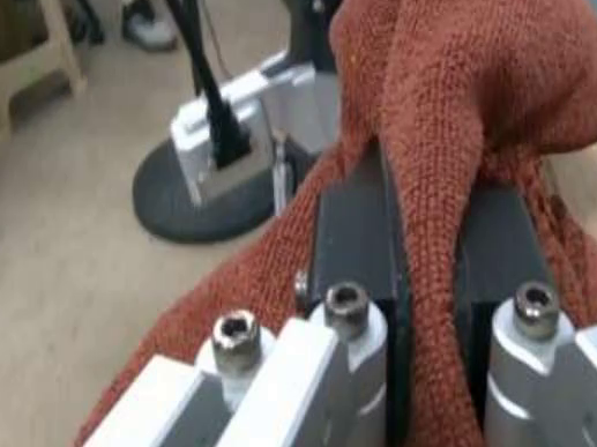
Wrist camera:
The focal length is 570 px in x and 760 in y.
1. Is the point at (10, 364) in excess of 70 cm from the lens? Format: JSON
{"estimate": true}
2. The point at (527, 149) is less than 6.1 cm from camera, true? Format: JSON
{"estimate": false}
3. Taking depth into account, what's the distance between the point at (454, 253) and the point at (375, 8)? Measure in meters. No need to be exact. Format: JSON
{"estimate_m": 0.06}
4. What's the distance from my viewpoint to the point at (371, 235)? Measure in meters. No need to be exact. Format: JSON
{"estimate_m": 0.10}
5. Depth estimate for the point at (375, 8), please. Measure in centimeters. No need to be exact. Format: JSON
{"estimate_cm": 13}
